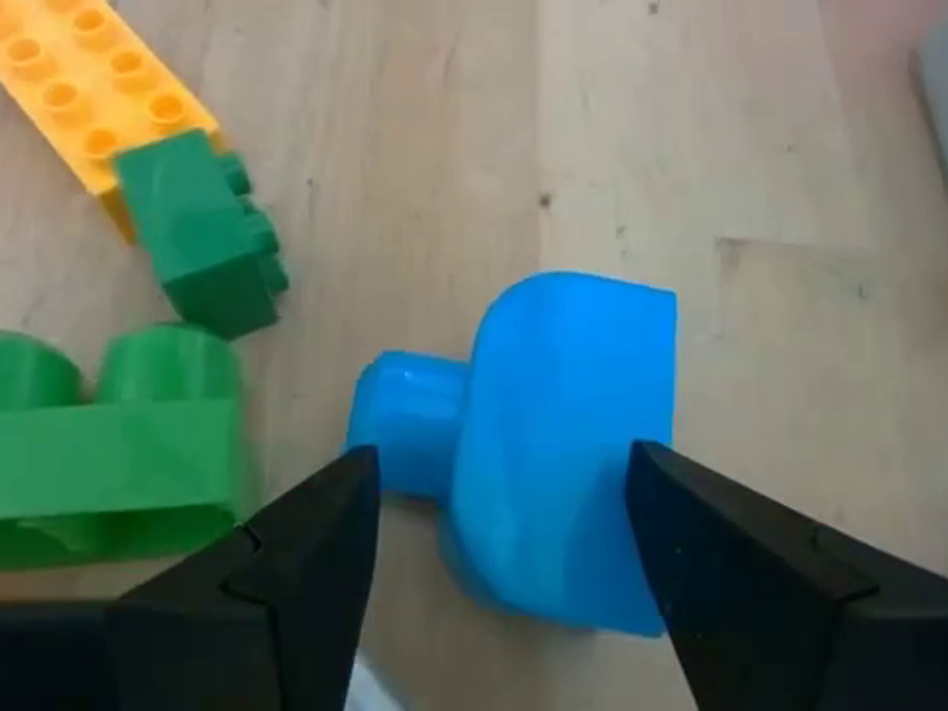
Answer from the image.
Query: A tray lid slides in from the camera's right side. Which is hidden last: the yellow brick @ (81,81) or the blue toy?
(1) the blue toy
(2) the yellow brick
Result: 2
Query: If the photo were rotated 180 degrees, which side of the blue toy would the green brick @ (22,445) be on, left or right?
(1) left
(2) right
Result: 2
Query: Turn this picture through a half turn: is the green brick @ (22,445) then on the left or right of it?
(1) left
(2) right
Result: 2
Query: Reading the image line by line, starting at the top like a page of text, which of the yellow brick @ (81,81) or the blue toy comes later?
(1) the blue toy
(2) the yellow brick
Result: 1
